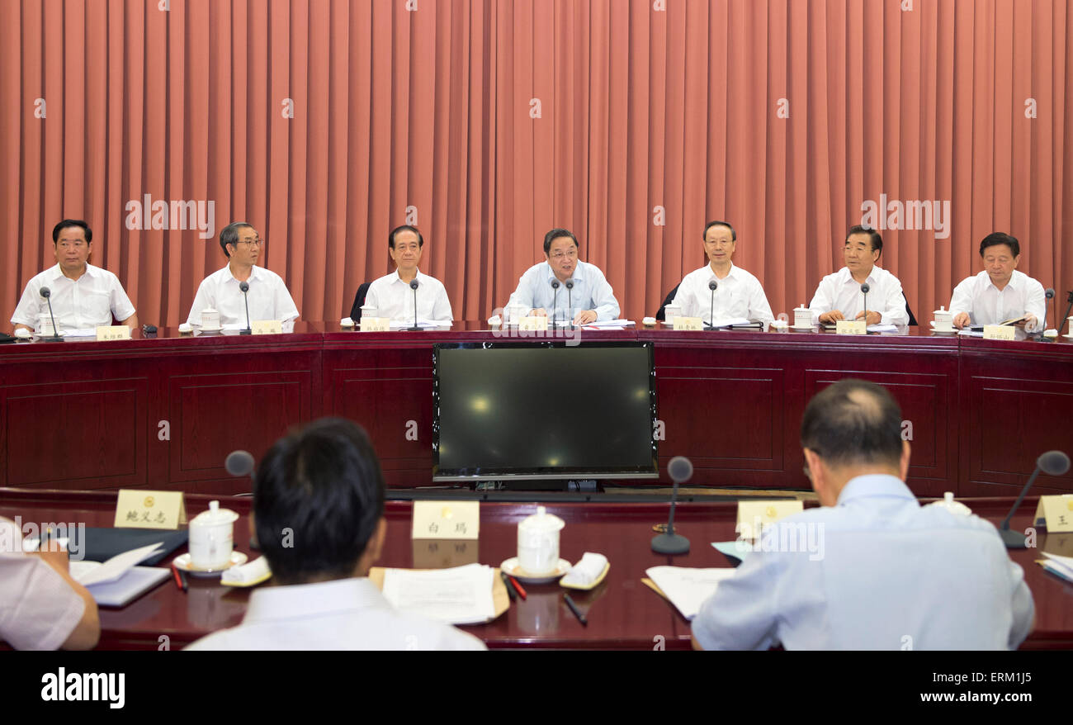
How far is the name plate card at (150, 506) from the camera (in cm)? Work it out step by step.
Opposite edges: (116, 508), (185, 511)
Physical size across the line of sight ≈ 12.9 cm
Size in the image = √((185 - 116)² + (511 - 508)²) = 69 px
Focal length ≈ 880 px
Depth = focal length · physical size / size in the image = 880 · 12.9 / 69 = 164.5 cm
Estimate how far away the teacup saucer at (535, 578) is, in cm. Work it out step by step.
Opposite edges: (500, 568), (569, 570)
Physical size across the line of sight ≈ 10.8 cm
Size in the image = √((569 - 500)² + (570 - 568)²) = 69 px
Depth = focal length · physical size / size in the image = 880 · 10.8 / 69 = 137.7 cm
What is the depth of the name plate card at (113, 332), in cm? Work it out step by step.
Opposite edges: (95, 333), (131, 332)
Physical size across the line of sight ≈ 13.6 cm
Size in the image = √((131 - 95)² + (333 - 332)²) = 36 px
Depth = focal length · physical size / size in the image = 880 · 13.6 / 36 = 332.4 cm
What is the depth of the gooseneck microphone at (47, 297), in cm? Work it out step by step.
Opposite edges: (43, 286), (55, 339)
Physical size across the line of sight ≈ 21.4 cm
Size in the image = √((55 - 43)² + (339 - 286)²) = 54 px
Depth = focal length · physical size / size in the image = 880 · 21.4 / 54 = 348.7 cm
